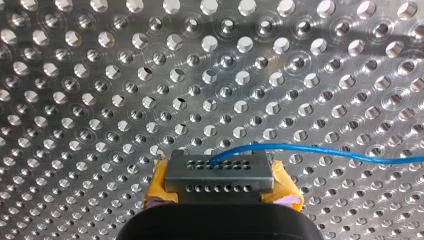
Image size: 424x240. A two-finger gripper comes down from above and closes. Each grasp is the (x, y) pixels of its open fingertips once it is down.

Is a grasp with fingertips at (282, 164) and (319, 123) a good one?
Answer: Yes

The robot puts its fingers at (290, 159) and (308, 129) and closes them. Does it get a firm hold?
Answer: Yes

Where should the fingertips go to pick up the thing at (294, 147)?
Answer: [[288, 159], [310, 129]]

